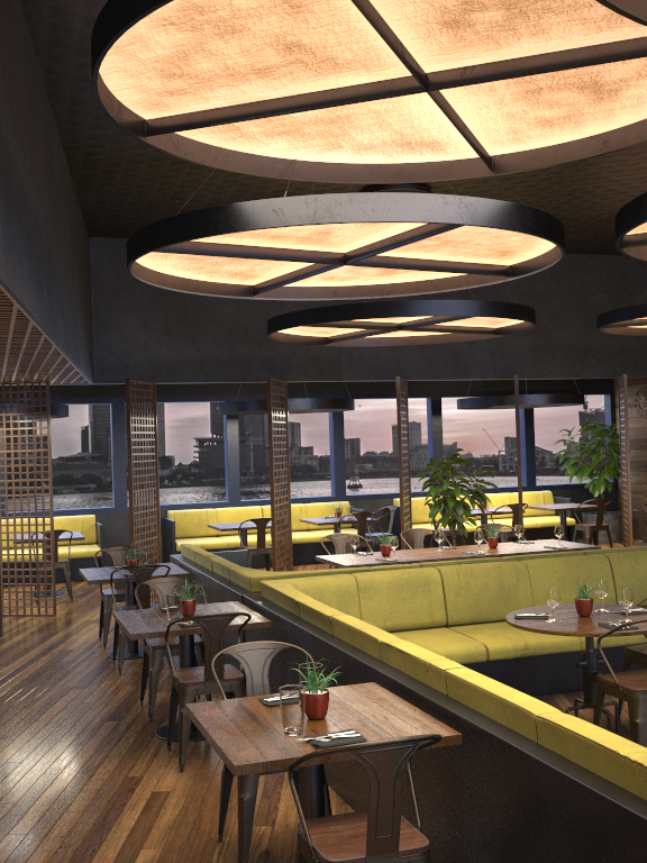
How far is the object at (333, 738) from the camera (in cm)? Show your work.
Edges: (301, 739), (365, 740)
True size ≈ 24.2 cm
Size in pixels = √((365 - 301)² + (740 - 739)²) = 64 px
Focal length ≈ 1000 px
Distance from the camera = focal length × true size / size in pixels = 1000 × 24.2 / 64 = 378.1 cm
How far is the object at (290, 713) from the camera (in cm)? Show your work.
Edges: (289, 684), (295, 736)
True size ≈ 20.4 cm
Size in pixels = √((295 - 289)² + (736 - 684)²) = 52 px
Distance from the camera = focal length × true size / size in pixels = 1000 × 20.4 / 52 = 392.3 cm
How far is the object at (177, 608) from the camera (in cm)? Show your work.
Edges: (155, 608), (195, 610)
True size ≈ 27.8 cm
Size in pixels = √((195 - 155)² + (610 - 608)²) = 40 px
Distance from the camera = focal length × true size / size in pixels = 1000 × 27.8 / 40 = 695.0 cm
